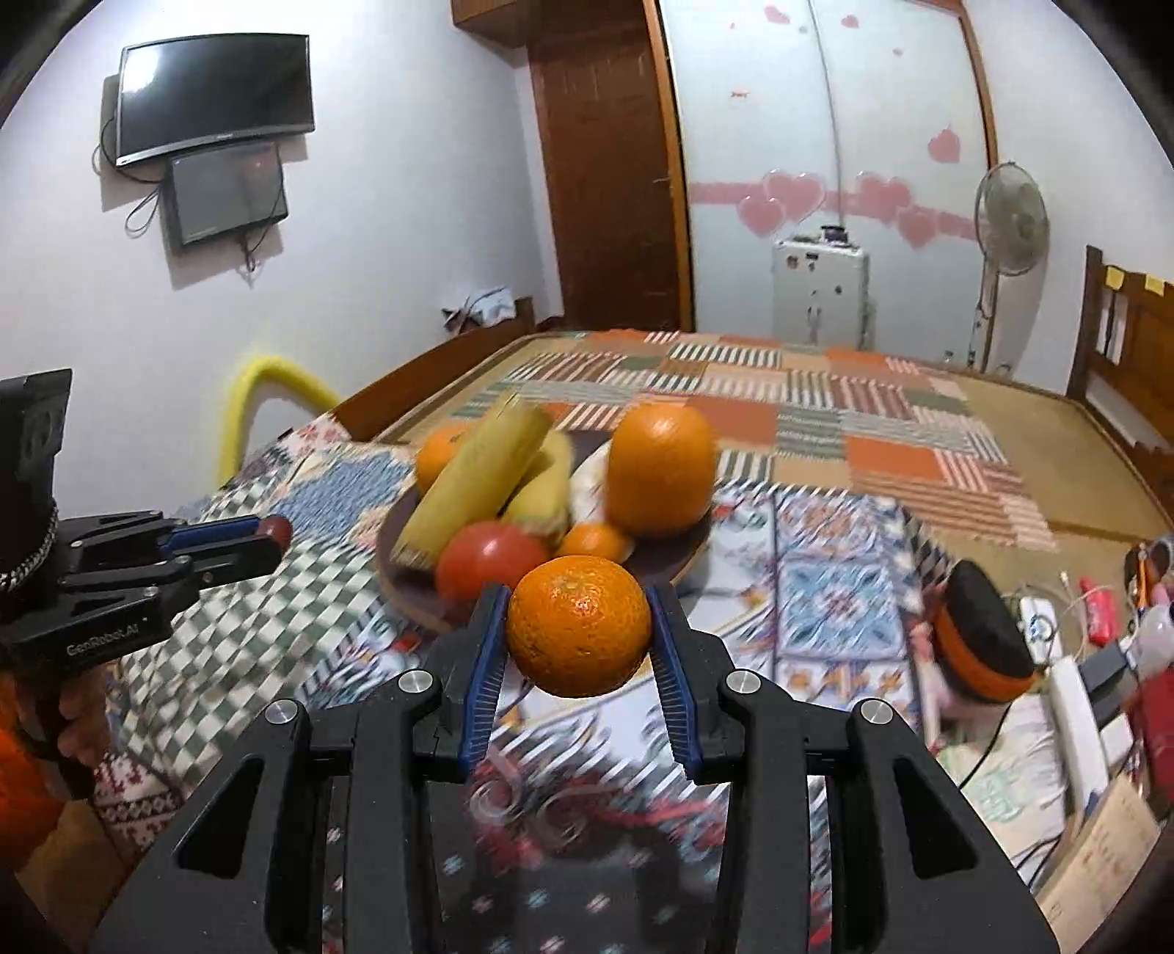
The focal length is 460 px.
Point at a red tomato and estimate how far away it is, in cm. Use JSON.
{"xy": [491, 551], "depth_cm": 17.6}
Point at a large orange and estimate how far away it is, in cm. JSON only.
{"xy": [577, 621], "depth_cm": 9.3}
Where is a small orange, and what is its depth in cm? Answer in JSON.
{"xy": [430, 461], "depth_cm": 26.5}
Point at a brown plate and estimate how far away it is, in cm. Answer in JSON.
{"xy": [654, 561], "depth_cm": 21.9}
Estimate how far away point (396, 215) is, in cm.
152.0
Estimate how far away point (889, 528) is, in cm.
23.0
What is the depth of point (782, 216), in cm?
155.6
